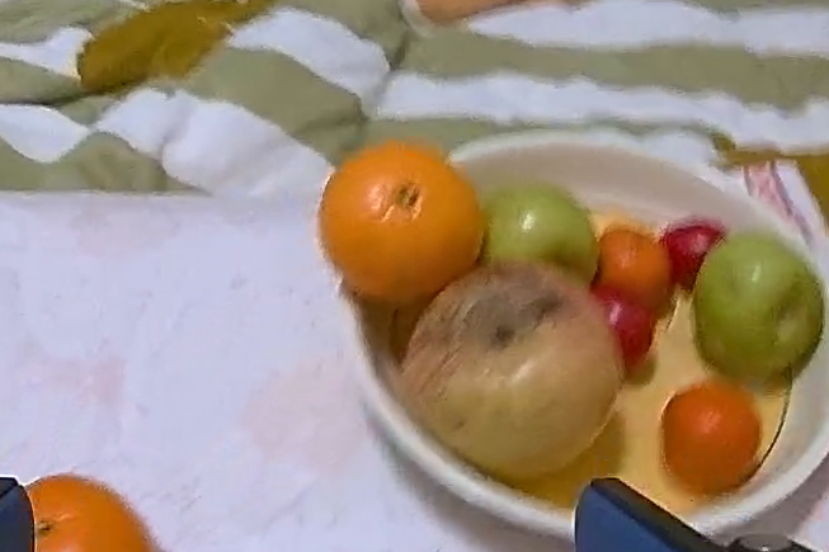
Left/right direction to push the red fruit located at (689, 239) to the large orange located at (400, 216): left.
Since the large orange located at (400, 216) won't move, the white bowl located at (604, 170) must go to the left in the image to meet it.
